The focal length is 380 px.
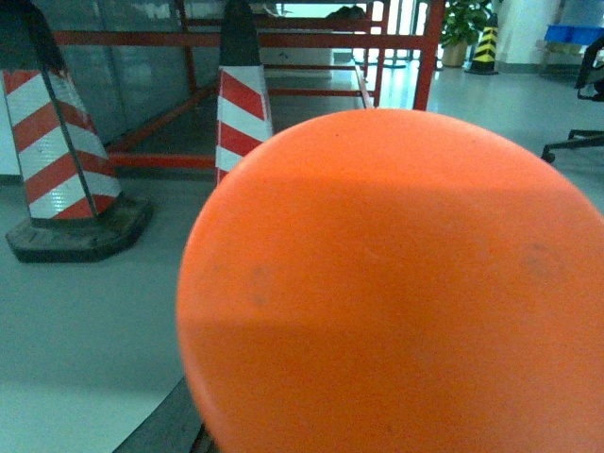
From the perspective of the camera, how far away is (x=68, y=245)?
3.521ft

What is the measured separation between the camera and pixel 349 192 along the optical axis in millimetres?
72

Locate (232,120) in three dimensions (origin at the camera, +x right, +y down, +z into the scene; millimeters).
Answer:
(-204, -310, 1017)

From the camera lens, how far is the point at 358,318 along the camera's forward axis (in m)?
0.06

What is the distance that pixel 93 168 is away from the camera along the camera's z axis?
3.649ft

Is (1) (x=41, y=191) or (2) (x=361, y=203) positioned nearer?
(2) (x=361, y=203)

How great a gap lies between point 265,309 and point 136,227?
4.110 ft

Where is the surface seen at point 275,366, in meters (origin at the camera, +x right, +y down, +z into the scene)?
(-0.006, 0.022, 0.064)

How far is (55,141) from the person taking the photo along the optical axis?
39.84 inches

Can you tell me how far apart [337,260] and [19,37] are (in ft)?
3.93

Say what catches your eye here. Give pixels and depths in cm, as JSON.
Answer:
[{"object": "big round orange capacitor", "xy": [396, 284], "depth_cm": 6.4}]

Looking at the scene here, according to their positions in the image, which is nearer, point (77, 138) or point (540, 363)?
point (540, 363)

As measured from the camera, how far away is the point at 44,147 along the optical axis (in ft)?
3.33

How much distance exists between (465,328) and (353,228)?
25 mm

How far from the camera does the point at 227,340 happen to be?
0.07 metres

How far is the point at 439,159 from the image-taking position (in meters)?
0.07

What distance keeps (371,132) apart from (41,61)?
3.839ft
